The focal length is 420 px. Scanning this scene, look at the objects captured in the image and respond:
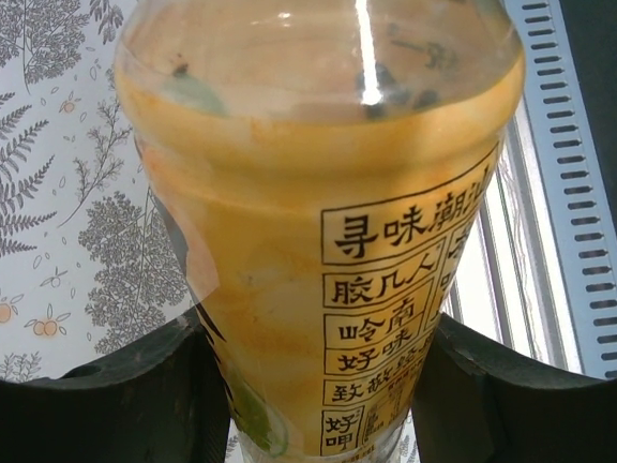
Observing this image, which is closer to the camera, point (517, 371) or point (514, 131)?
point (517, 371)

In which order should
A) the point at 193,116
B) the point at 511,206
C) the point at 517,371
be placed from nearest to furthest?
the point at 193,116
the point at 517,371
the point at 511,206

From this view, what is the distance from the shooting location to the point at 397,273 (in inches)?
2.49

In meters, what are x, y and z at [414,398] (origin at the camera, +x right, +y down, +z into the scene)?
(0.029, 0.045, 0.112)

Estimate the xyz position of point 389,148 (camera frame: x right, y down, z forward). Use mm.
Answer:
(10, -10, 50)

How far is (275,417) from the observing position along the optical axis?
0.090 meters

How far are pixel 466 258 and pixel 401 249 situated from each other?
0.238 meters

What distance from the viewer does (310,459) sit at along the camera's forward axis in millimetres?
101

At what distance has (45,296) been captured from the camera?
0.292 m

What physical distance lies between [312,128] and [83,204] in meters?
0.302

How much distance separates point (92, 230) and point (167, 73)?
277 mm

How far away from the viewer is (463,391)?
0.074 meters

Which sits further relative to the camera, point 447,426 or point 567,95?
point 567,95

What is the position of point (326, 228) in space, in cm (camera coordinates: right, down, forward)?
(0.2, 0.0, 5.5)

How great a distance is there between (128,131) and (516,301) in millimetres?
299

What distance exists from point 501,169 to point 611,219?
0.257ft

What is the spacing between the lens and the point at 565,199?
28.0 cm

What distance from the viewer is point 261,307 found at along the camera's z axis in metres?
0.067

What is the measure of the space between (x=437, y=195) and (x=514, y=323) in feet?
0.821

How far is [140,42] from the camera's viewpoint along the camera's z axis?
62 mm

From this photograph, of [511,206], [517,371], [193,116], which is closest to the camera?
[193,116]

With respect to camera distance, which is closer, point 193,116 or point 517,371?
point 193,116

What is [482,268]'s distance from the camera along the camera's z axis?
276 mm
